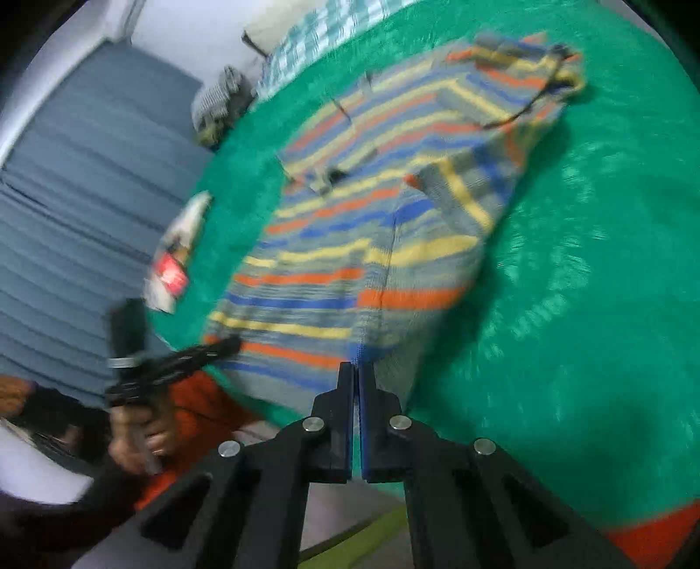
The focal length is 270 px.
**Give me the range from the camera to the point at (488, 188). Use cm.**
16.7

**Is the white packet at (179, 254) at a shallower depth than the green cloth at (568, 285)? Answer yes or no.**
no

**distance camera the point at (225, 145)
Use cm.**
109.6

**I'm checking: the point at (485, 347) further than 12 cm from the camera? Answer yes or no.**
yes

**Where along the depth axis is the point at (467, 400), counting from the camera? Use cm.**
15.4

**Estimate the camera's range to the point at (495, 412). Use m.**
0.139

